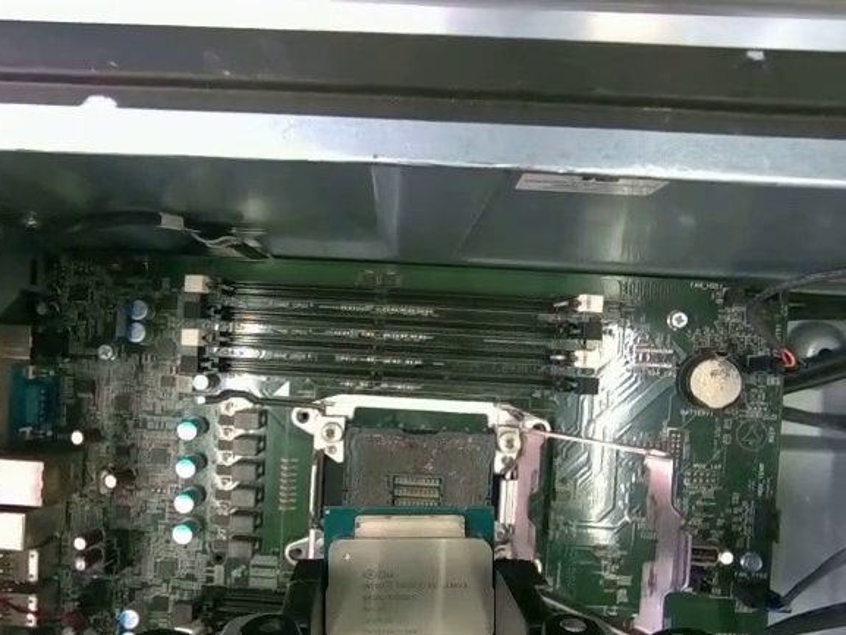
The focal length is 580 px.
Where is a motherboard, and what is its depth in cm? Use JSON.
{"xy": [222, 399], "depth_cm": 23.6}
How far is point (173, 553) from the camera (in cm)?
23.8
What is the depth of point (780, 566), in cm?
24.2
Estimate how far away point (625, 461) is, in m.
0.232
